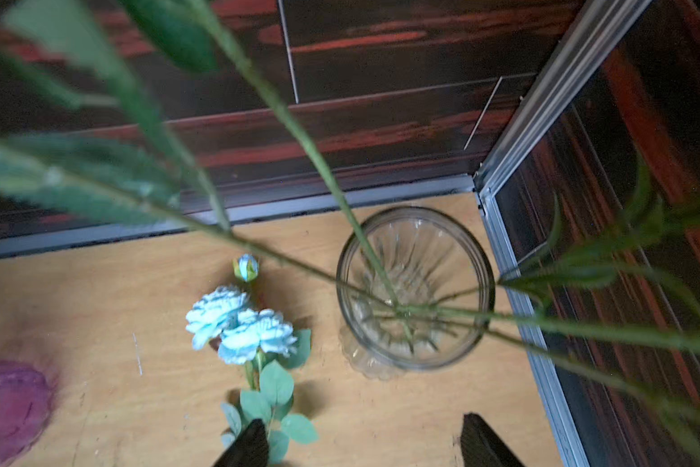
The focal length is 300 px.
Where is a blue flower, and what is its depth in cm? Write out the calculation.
Position in the image: (210, 318)
Edge pixels: (189, 331), (243, 292)
Apparent size = √((243 − 189)² + (331 − 292)²) = 67 px
Real size ≈ 7.0 cm
Depth = focal length × real size / apparent size = 300 × 7.0 / 67 = 31.3 cm
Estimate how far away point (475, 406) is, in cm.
35.8
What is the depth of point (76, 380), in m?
0.35
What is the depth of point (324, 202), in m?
0.44
